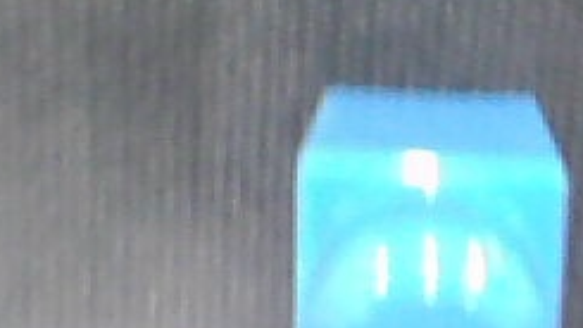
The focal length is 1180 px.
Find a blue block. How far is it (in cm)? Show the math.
Location: (431, 191)
Opposite edges: (298, 281), (560, 291)
Size in pixels = sqrt((560 - 298)^2 + (291 - 281)^2) = 262 px
True size ≈ 2.9 cm
Distance from the camera = focal length * true size / size in pixels = 1180 * 2.9 / 262 = 13.1 cm
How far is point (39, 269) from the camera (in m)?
0.167
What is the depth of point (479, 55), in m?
0.161
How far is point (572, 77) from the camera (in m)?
0.161
